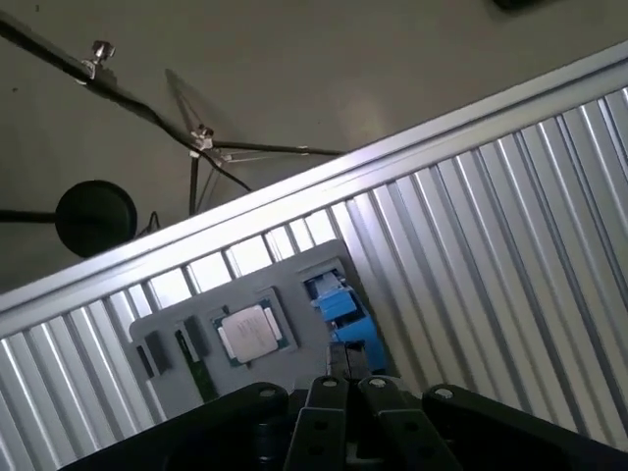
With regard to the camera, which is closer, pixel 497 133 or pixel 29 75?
pixel 497 133

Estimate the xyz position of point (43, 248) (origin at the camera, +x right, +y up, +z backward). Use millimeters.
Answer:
(-861, -35, -1203)

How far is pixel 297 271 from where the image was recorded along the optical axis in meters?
0.336

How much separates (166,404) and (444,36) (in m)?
1.224

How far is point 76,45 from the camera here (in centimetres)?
114.0

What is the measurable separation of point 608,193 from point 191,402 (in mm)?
418

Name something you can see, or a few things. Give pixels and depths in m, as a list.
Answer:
- stand (95, 214): 1.165 m
- small square silver chip (248, 334): 0.325 m

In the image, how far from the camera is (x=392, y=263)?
344 millimetres

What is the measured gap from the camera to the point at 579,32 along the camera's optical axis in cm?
114.6

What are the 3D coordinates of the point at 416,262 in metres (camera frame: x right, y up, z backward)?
(0.090, -0.022, -0.344)

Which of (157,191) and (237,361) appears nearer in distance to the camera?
(237,361)

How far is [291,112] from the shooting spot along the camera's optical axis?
1.155 meters

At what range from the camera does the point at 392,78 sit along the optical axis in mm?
1153

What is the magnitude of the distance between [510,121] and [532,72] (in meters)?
1.022

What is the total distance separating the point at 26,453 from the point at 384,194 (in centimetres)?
40.7

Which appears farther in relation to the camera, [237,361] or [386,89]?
[386,89]

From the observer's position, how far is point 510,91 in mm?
337

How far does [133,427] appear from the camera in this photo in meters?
0.350
